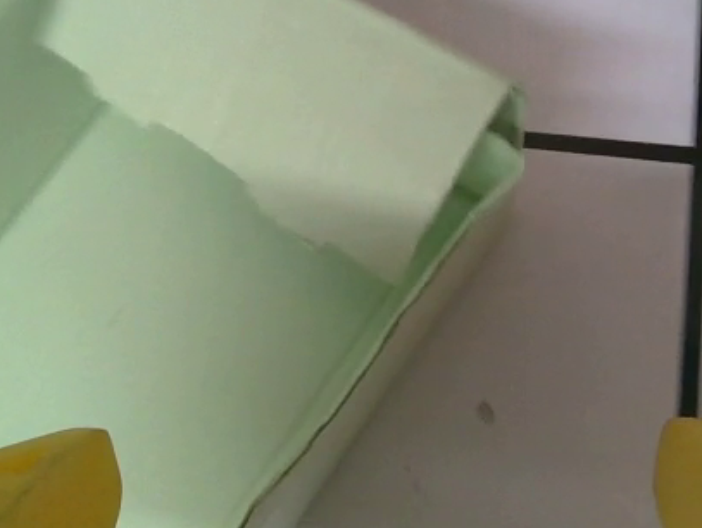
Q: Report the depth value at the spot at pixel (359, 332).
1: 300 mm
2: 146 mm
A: 2
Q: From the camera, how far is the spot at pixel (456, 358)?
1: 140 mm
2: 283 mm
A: 1
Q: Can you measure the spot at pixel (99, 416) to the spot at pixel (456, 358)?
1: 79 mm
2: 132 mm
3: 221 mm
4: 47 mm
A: 1
